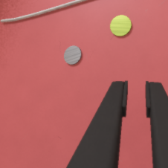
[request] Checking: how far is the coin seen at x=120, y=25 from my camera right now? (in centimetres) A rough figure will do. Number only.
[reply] 15
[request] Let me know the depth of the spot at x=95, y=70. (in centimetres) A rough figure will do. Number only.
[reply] 16
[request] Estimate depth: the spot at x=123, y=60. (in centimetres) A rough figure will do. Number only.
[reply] 15
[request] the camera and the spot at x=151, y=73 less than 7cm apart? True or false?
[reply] False
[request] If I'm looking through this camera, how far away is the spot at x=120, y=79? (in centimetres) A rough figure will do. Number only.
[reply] 15
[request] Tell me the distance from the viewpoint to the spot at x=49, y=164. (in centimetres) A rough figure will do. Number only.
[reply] 18
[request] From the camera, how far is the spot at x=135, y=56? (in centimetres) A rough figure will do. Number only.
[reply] 15
